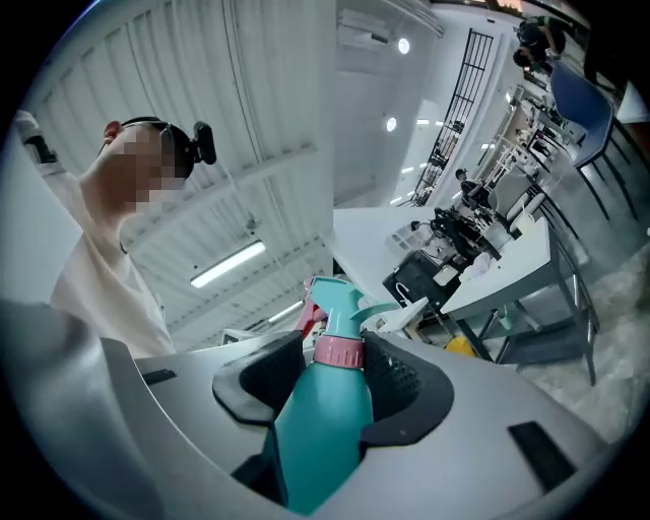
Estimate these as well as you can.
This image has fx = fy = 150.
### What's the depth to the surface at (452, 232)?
About 56.1 inches from the camera.

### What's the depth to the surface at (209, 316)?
About 115.8 inches from the camera.

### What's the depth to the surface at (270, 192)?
About 72.4 inches from the camera.

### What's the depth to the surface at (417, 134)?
About 204.1 inches from the camera.

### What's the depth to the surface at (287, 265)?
About 120.5 inches from the camera.

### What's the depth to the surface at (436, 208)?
About 61.8 inches from the camera.

